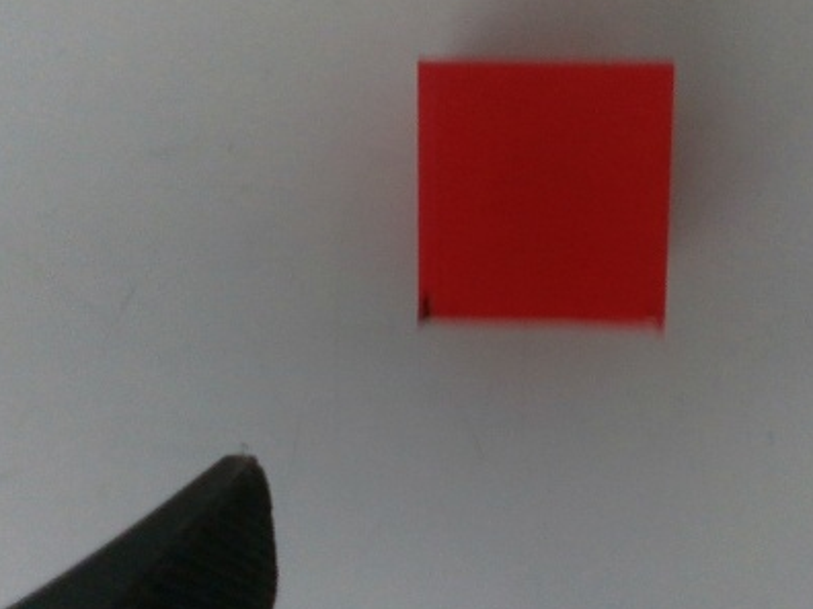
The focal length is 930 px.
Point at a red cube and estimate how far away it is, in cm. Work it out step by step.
Location: (543, 132)
Endpoints: (546, 62), (546, 318)
Span in pixels = 318 − 62 = 256 px
Physical span ≈ 5.0 cm
Distance = focal length × physical span / span in pixels = 930 × 5.0 / 256 = 18.2 cm
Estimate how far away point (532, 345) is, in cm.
23.9
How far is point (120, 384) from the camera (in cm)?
24.0
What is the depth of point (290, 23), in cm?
22.6
